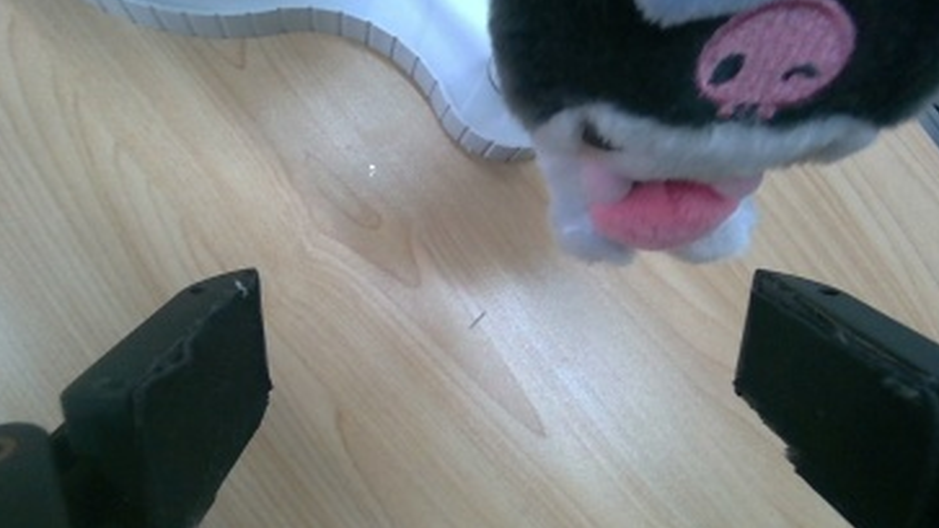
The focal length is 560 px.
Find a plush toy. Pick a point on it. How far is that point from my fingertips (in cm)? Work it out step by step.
Where the fingertips would meet: pixel (496, 296), depth: about 11.2 cm
Plush toy: pixel (702, 68), depth: about 8.0 cm
Forward = object depth - fingertip depth = 8.0 - 11.2 = -3.2 cm
Right of the fingertips: about 2.7 cm
Down from the fingertips: about -3.4 cm
Total distance = sqrt(forward^2 + right^2 + down^2) = sqrt((-3.2)^2 + 2.7^2 + (-3.4)^2) = 5.4 cm
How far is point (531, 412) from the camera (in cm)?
20.6
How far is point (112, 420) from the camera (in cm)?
6.1
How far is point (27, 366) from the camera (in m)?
0.179
